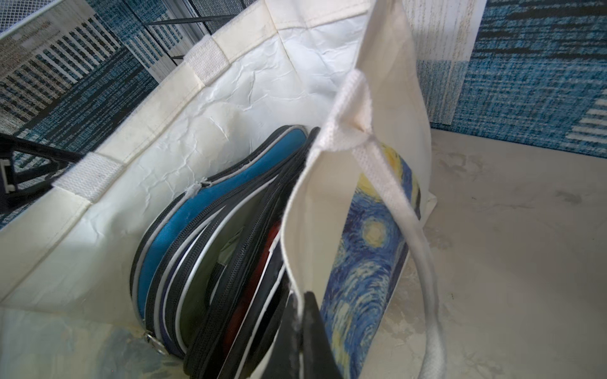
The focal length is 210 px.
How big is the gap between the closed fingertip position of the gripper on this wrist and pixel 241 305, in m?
0.092

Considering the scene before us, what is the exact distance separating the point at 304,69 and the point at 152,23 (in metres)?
0.544

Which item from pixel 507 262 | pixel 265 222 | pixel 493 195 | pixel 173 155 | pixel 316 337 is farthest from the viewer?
pixel 493 195

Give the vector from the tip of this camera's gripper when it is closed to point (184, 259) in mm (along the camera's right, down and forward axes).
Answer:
(-97, 5, 84)

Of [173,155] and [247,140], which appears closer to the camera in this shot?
[173,155]

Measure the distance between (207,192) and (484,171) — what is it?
385 millimetres

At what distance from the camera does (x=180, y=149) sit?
0.233 m

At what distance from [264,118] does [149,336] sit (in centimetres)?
24.5

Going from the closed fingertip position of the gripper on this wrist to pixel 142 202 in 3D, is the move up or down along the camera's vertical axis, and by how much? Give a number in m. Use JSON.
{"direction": "up", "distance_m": 0.036}

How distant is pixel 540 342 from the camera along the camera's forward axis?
22.0 centimetres

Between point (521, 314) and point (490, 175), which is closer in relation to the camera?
point (521, 314)

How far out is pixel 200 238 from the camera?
0.184m

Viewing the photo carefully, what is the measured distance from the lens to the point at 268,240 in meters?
0.183

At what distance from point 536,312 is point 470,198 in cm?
13.6

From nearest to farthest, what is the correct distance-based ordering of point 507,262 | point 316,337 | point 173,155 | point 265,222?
1. point 316,337
2. point 265,222
3. point 173,155
4. point 507,262

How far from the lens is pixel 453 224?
0.296m

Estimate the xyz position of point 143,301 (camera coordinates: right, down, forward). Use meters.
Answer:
(-0.141, 0.095, 0.191)

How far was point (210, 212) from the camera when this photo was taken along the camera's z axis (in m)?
0.198

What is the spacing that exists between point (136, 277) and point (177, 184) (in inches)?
3.54

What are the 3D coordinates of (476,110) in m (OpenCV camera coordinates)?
(0.290, -0.119, 0.349)

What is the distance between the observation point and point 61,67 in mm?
436

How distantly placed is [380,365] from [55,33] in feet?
2.516

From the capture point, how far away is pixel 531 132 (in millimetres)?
326

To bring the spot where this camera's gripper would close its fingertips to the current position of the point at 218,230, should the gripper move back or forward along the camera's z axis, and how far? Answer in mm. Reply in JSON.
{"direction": "forward", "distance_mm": 92}

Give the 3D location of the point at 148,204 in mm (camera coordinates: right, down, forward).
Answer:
(-154, 16, 217)

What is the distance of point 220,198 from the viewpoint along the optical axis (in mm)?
208

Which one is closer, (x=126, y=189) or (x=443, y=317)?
(x=126, y=189)
